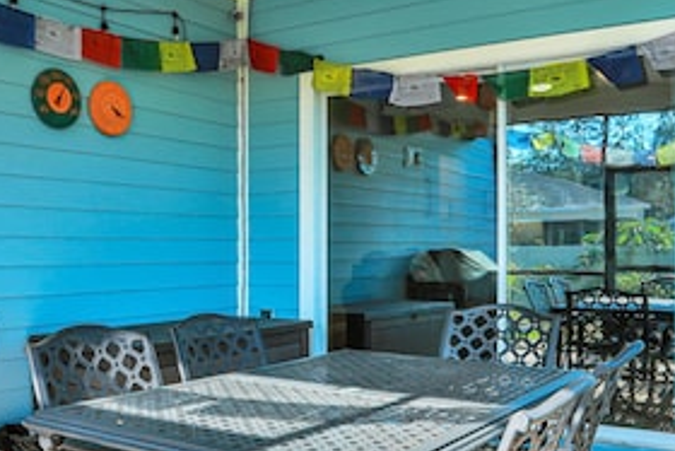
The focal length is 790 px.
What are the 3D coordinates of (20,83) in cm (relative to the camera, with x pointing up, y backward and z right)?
(76, -407, -169)

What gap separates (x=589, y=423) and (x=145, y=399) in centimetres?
133

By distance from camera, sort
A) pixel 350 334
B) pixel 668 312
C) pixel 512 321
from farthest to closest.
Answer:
pixel 350 334, pixel 668 312, pixel 512 321

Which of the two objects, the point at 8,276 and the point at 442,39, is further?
the point at 442,39

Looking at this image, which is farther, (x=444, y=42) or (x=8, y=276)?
(x=444, y=42)

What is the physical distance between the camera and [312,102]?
5443mm

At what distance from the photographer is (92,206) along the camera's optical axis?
4452 millimetres

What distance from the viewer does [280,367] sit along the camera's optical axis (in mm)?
3107

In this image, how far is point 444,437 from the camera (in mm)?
2043

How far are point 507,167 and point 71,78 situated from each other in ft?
8.79

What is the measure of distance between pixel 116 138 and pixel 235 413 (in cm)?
280

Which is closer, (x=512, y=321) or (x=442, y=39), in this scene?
(x=512, y=321)

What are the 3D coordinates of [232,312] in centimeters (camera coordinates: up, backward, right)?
(-61, -547, -75)

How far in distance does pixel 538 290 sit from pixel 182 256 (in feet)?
7.39

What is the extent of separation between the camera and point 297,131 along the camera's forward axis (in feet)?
17.9

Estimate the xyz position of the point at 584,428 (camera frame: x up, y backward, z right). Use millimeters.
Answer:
(-585, -2343, 703)

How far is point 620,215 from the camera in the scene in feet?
15.5

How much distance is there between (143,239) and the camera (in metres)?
4.79

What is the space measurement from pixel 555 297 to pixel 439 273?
93 cm

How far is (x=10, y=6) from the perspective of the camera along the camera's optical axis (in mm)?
4026

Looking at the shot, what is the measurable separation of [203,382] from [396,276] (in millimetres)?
3192

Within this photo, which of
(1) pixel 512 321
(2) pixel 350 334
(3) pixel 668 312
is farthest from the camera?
(2) pixel 350 334

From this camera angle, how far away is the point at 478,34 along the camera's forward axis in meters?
4.87
